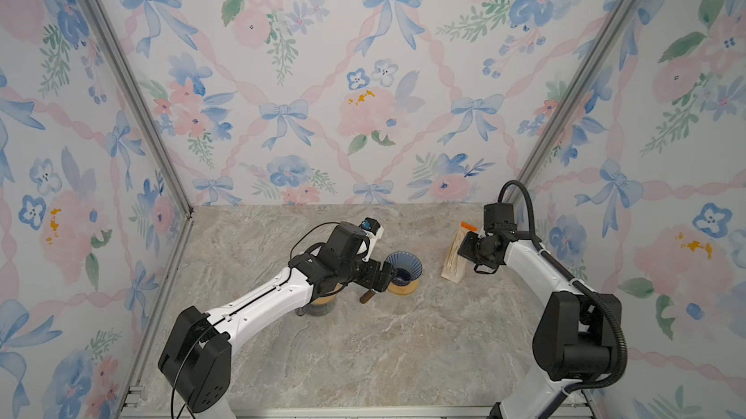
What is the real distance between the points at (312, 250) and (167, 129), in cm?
68.2
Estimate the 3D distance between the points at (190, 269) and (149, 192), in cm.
26.6
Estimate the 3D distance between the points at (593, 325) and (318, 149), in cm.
83.2
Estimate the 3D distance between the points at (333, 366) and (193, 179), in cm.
78.4
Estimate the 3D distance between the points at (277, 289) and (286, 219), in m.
0.681
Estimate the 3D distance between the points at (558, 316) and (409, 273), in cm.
42.2
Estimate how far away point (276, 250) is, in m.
1.110
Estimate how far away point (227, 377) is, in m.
0.479
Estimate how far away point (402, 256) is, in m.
0.903
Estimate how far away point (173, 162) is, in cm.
110.9
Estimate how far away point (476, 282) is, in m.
1.041
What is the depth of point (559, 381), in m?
0.529
